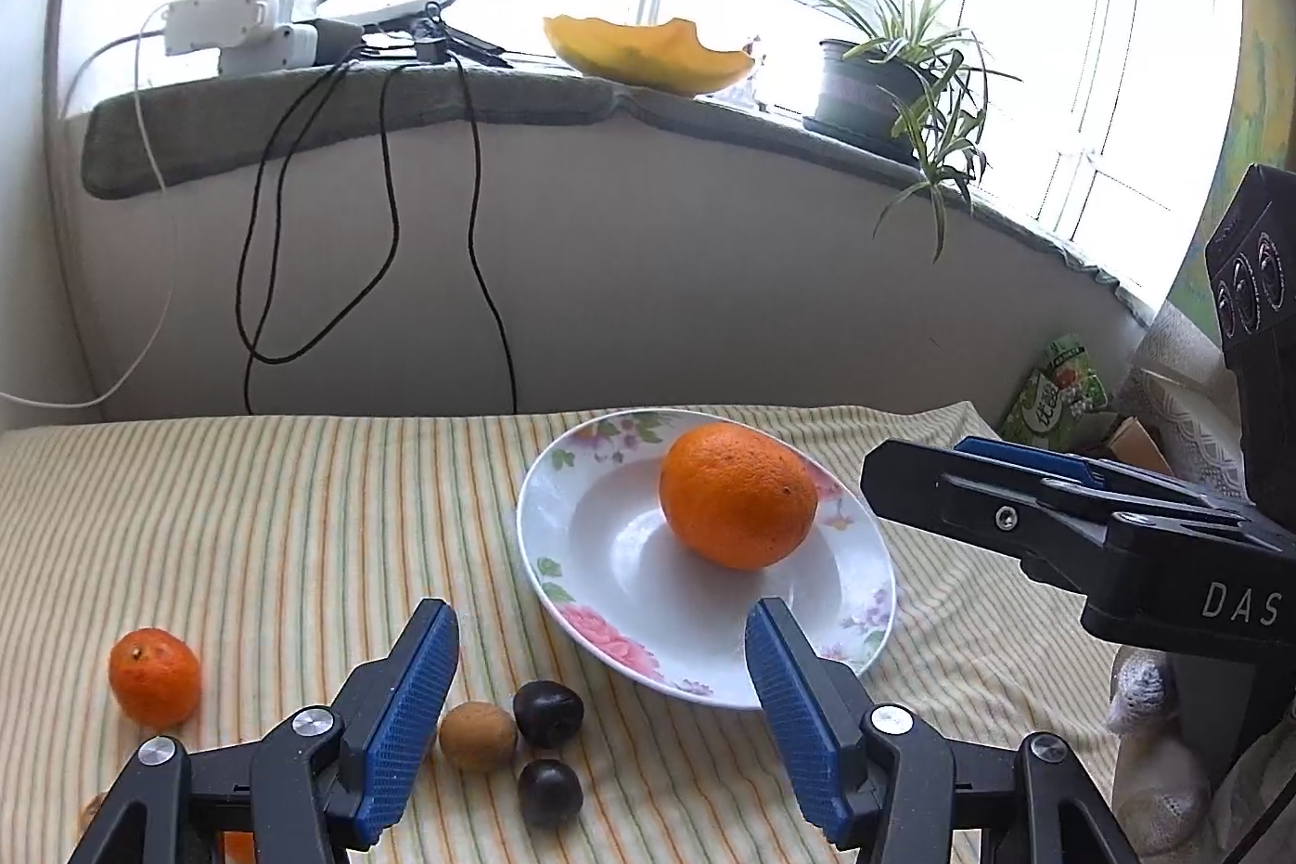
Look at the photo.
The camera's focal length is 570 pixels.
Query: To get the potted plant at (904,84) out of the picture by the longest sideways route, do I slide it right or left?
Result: Left
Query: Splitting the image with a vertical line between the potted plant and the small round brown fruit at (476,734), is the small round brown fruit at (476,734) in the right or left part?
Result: Left
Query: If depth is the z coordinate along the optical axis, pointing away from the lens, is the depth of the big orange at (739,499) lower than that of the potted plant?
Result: Yes
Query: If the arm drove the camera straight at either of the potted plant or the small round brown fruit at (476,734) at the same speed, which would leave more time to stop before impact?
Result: The potted plant
